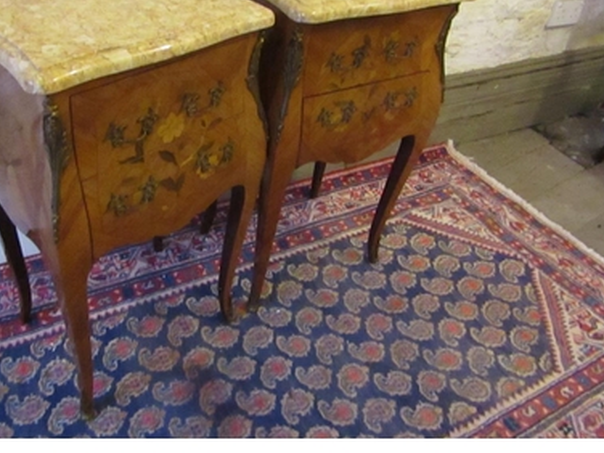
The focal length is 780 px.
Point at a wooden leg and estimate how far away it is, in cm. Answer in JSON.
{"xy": [267, 222], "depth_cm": 153.5}
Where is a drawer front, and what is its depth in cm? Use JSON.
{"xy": [164, 140], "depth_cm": 120.9}
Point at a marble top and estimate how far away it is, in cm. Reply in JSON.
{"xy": [102, 21], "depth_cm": 115.9}
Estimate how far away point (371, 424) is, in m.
1.50
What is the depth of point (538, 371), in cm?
161.4
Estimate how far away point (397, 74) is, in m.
1.46
